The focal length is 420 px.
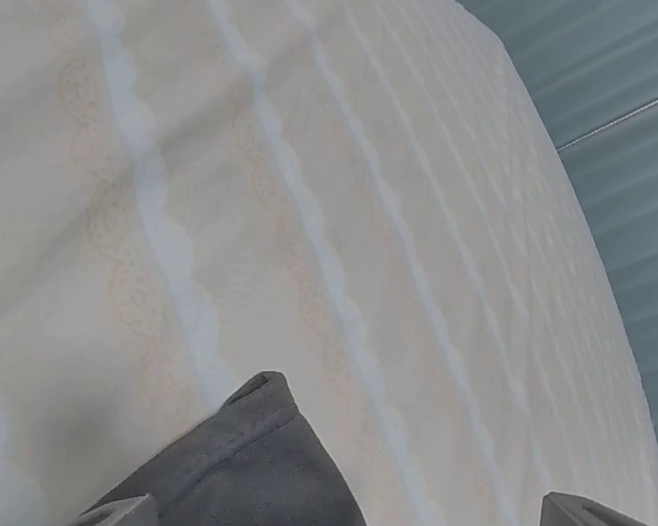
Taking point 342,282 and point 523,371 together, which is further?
point 523,371

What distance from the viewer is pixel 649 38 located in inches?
37.23

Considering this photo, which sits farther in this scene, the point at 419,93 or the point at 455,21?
the point at 455,21

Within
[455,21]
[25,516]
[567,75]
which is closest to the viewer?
[25,516]

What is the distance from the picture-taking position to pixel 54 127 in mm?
131

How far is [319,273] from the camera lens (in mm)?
197

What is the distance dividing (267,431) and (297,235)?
9.2cm

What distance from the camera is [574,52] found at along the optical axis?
1.09 metres

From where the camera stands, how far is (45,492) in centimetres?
9.2

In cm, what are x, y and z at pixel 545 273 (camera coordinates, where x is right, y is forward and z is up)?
(26.1, 47.1, -0.9)

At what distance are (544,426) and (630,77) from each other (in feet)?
3.91

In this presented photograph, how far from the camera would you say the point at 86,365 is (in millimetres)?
114

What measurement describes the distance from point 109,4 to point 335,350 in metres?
0.19

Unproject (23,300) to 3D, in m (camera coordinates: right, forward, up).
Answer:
(-0.090, 0.108, -0.009)

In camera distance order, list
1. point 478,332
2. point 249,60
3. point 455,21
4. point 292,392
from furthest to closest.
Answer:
point 455,21 → point 478,332 → point 249,60 → point 292,392

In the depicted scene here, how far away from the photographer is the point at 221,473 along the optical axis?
0.12 meters

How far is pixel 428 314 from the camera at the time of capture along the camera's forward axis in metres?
0.25

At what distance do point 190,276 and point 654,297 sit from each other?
140.5 centimetres

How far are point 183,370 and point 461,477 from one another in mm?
173

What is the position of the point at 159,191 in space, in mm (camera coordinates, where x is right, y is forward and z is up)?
(-64, 153, 27)

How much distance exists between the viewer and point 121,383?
0.12m

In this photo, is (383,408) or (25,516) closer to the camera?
(25,516)

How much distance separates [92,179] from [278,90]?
0.12 metres
